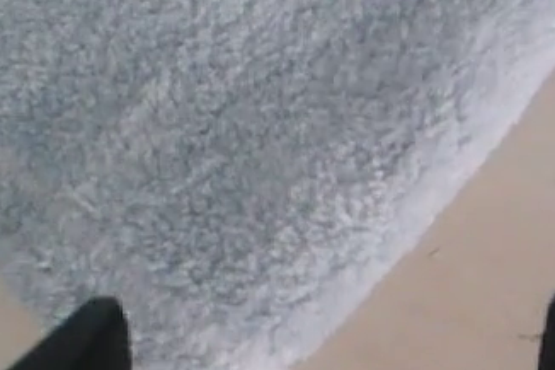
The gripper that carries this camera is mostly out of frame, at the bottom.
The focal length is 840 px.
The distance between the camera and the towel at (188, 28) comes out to 7.4 inches.
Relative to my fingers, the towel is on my left.
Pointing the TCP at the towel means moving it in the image up.
